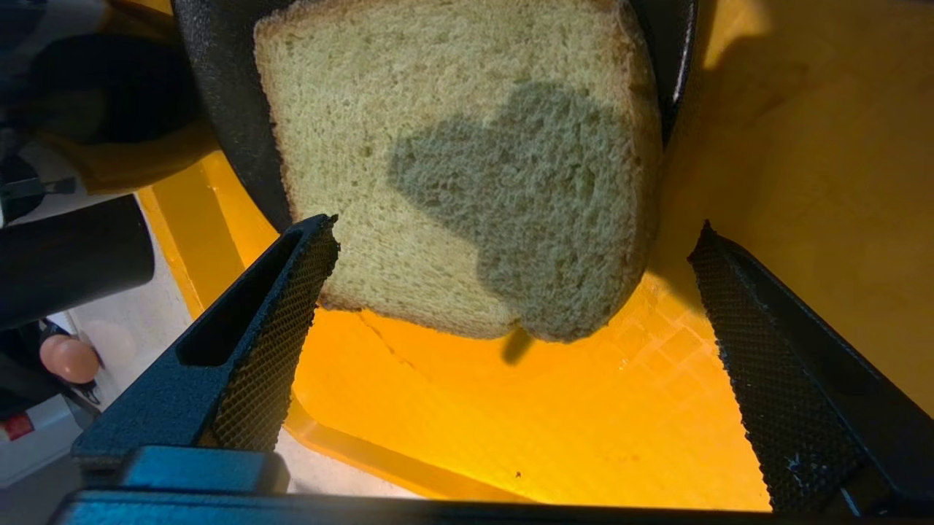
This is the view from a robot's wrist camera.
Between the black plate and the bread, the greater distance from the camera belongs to the black plate.
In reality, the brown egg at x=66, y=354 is 2 inches wide.
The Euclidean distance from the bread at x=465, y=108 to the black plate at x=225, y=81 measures 5 inches.
